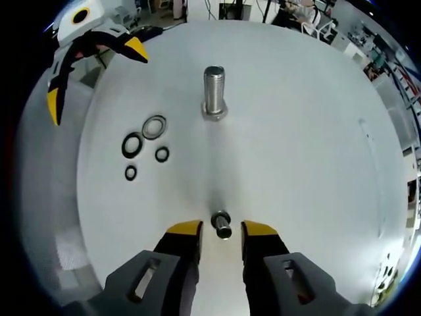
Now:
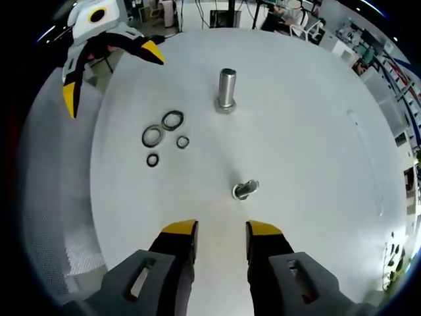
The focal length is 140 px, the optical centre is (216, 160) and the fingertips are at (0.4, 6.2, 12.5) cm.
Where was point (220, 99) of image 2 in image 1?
[207, 103]
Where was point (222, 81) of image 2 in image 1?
[207, 83]
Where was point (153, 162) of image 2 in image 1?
[131, 176]
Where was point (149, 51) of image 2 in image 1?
[132, 49]
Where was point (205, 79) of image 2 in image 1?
[196, 78]
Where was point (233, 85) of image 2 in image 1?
[222, 88]
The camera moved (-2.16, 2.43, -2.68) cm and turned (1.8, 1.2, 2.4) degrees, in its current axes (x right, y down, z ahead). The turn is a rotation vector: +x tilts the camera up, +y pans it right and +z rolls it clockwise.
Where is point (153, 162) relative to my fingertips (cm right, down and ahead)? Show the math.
Match in image 1: (131, 176)
Lens distortion: too large to triangulate
Depth by eye ~ 16.9 cm
Right of the camera ~ -8.2 cm
Down from the camera ~ 0.3 cm
From the fingertips = (right, down, depth) - fingertips = (-8.2, 0.3, 16.9) - (0.4, 6.2, 12.5) = (-8.6, -5.9, 4.4) cm
Between the fingers? no
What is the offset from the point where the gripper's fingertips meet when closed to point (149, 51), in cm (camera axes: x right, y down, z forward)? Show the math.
Match in image 1: (132, 49)
Lens distortion: too large to triangulate
Depth by eye ~ 13.5 cm
Right of the camera ~ -9.5 cm
Down from the camera ~ -15.5 cm
From the fingertips = (right, down, depth) - fingertips = (-9.5, -15.5, 13.5) - (0.4, 6.2, 12.5) = (-9.9, -21.7, 1.0) cm
Between the fingers? no
